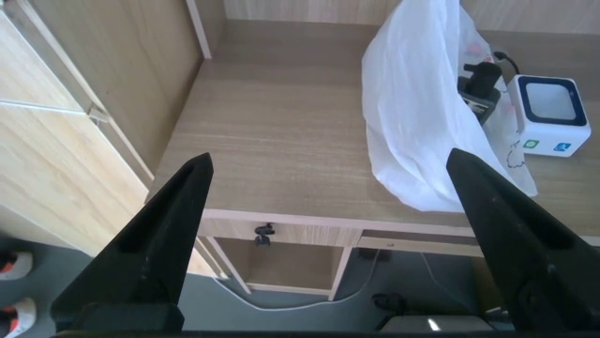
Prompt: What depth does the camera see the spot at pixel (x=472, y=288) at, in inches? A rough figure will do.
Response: 41 inches

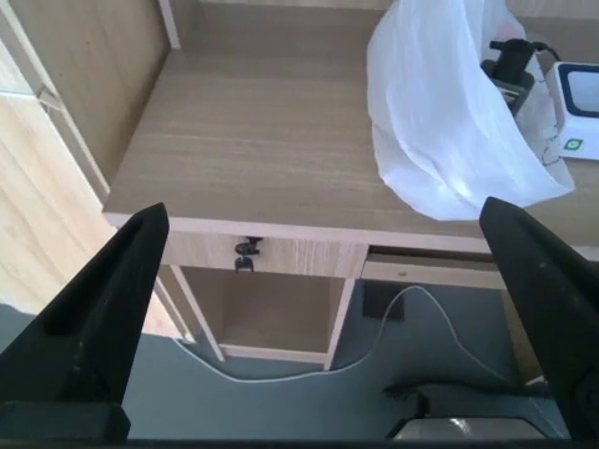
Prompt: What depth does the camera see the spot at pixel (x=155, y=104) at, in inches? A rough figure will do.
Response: 22 inches

